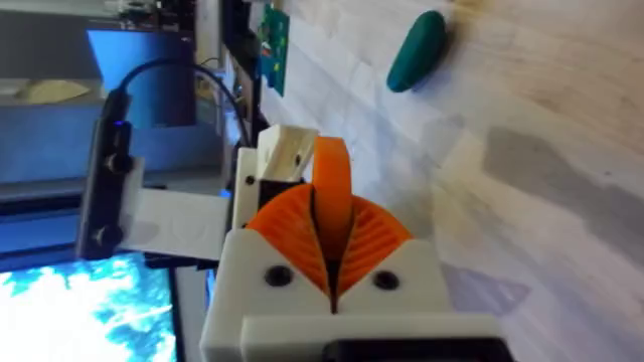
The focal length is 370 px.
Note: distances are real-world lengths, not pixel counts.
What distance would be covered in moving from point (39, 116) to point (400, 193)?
3.748 meters

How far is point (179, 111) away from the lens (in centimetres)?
182.1

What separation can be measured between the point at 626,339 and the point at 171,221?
0.342 metres

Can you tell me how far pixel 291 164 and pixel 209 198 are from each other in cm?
9.5

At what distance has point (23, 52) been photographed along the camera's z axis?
3057 mm

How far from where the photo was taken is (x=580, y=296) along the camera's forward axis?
0.809 feet

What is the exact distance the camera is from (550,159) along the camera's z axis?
0.841ft

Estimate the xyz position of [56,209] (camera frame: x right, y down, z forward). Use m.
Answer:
(-2.504, 0.313, 3.418)

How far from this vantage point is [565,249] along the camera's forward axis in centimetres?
25.3

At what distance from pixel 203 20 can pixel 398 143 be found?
224.0 centimetres

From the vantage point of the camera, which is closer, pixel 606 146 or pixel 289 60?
pixel 606 146

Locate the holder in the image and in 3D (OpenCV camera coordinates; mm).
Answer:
[287, 151], at (-29, -19, 279)

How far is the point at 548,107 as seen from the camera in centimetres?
25.4

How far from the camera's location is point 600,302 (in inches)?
9.27

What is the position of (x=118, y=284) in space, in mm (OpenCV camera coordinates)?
(-1814, 945, 3209)

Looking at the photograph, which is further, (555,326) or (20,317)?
(20,317)

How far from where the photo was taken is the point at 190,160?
386.9cm

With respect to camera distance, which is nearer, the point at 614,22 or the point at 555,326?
the point at 614,22

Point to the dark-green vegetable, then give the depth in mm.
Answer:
(415, 50), 330 mm
